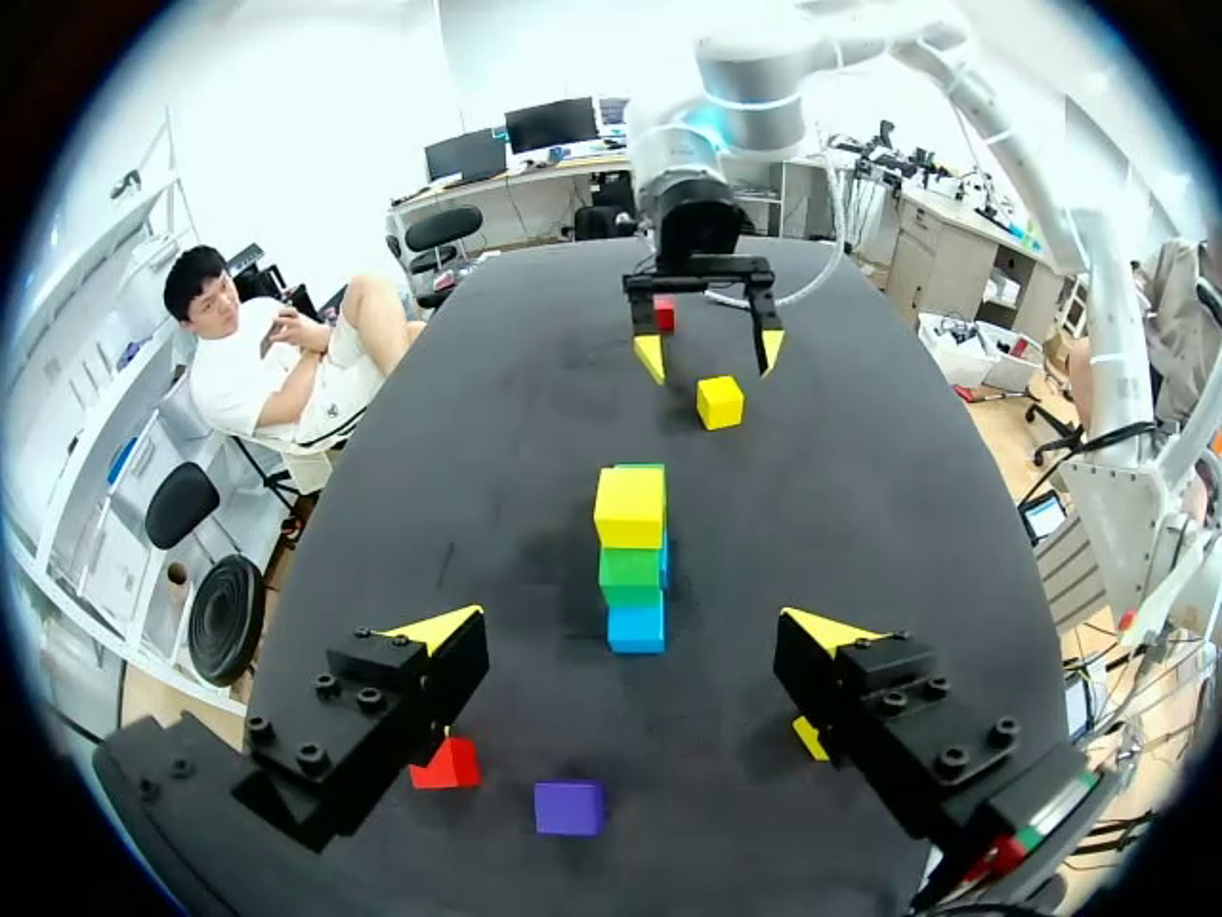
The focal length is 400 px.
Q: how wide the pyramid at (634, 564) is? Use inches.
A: 1.4 in
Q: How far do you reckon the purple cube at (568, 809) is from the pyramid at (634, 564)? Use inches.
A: 5.3 in
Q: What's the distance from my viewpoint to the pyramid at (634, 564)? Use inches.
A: 7.8 in
